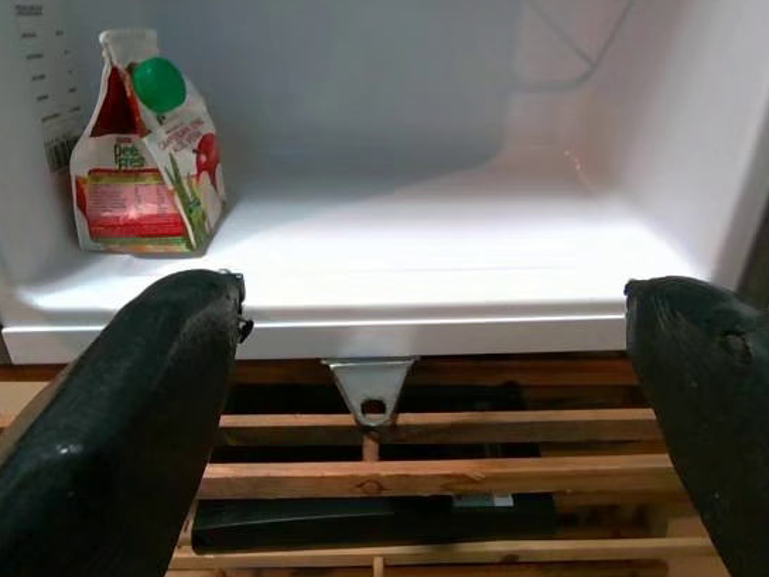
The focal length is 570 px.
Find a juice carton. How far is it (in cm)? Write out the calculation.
Location: (146, 163)
Edge pixels: (147, 30), (147, 255)
Size in pixels = 255 - 30 = 225 px
True size ≈ 12.5 cm
Depth = focal length * true size / size in pixels = 570 * 12.5 / 225 = 31.7 cm
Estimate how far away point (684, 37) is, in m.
0.301
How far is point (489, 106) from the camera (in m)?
0.452
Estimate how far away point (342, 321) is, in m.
0.290
